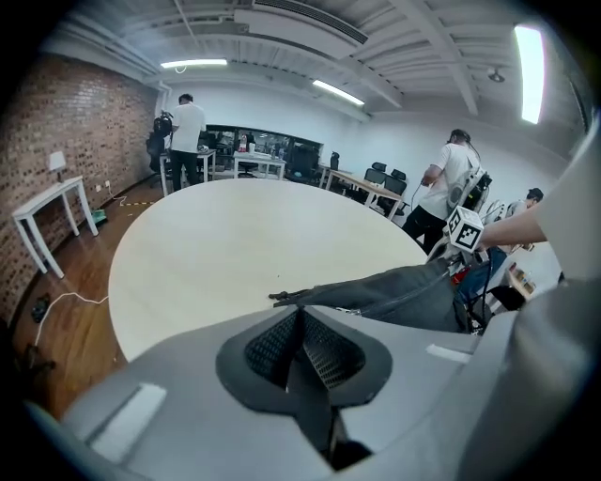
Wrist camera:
Input: Which one is farther, camera-wise: pixel (348,214) or pixel (224,306)?
Output: Pixel (348,214).
Input: Distance of pixel (366,146) from the lens? Use centimetres.
Output: About 342 cm.
Input: Distance from camera to pixel (351,150): does it exceed 600 cm?
Output: No.
Input: From the camera's point of view, is pixel (331,171) or pixel (288,114) farther away?
Output: Pixel (288,114).
Input: How much is the distance from pixel (199,259) to pixel (366,146)? Use centimetres.
Output: About 466 cm.
Input: Work out how far pixel (199,259) is from the camera's viewpoint. Use centimetres.
Output: About 23 cm.
